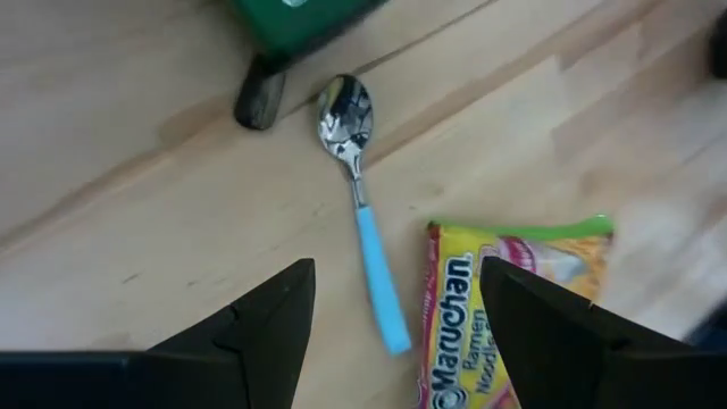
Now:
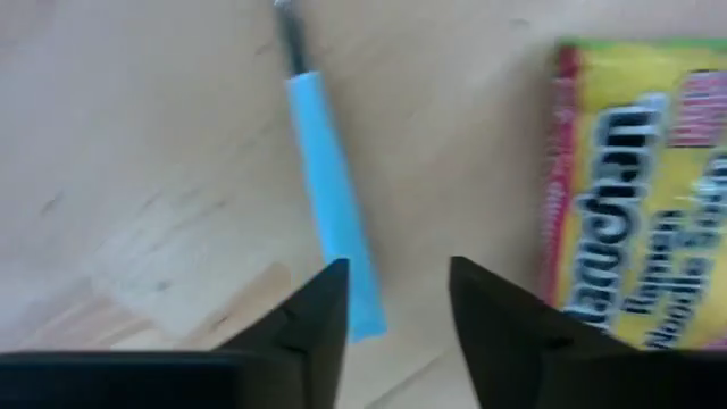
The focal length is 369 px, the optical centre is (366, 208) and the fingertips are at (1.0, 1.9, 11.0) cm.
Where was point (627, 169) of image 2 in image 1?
[458, 287]
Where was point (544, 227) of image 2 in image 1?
[423, 318]
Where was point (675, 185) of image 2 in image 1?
[479, 297]
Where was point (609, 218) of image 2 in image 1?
[453, 312]
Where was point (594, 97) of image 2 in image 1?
[444, 250]
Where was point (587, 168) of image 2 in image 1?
[443, 285]
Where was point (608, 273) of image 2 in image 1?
[454, 344]
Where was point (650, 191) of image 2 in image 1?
[468, 299]
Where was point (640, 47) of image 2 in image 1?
[463, 229]
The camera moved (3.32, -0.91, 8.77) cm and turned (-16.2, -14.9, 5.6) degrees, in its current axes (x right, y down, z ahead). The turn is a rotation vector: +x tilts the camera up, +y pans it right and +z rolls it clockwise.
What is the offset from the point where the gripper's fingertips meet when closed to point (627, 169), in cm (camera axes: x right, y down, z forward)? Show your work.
Match in image 1: (458, 287)
Lens distortion: small
Corrected for the turn = (458, 287) rotated by (16.2, 14.9, -5.6) degrees = (570, 169)
Disparity in x = 570 - 627 = -57 px
Pixels from centre = 570 - 366 = 204 px
Depth = (focal length · move right - pixels from centre · move ahead) / disparity = (369 · 3.32 - 204 · 8.77) / (-57) = (1225.08 - 1789.08) / (-57) = -564 / (-57) = 9.9 cm
Right of the camera = (x - centre x) · depth / focal length = (627 - 366) · 9.9 / 369 = 7.0 cm
Down from the camera = (y - centre y) · depth / focal length = (169 - 208) · 9.9 / 369 = -1.0 cm
Offset = (right, down, depth) - fingertips = (7.0, -1.0, 9.9) - (1.0, 1.9, 11.0) = (6.0, -2.9, -1.1) cm
Between the fingers? no
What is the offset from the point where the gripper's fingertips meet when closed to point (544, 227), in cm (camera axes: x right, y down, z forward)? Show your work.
Match in image 1: (423, 318)
Lens distortion: small
Corrected for the turn = (423, 318) rotated by (16.2, 14.9, -5.6) degrees = (530, 203)
Disparity in y = 203 - 227 = -24 px
Pixels from centre = 203 - 208 = -5 px
Depth = (focal length · move down - pixels from centre · move ahead) / disparity = (369 · (-0.91) - (-5) · 8.77) / (-24) = (-335.79 - (-43.85)) / (-24) = -291.94 / (-24) = 12.2 cm
Right of the camera = (x - centre x) · depth / focal length = (544 - 366) · 12.2 / 369 = 5.9 cm
Down from the camera = (y - centre y) · depth / focal length = (227 - 208) · 12.2 / 369 = 0.6 cm
Offset = (right, down, depth) - fingertips = (5.9, 0.6, 12.2) - (1.0, 1.9, 11.0) = (4.9, -1.3, 1.2) cm
Between the fingers? no
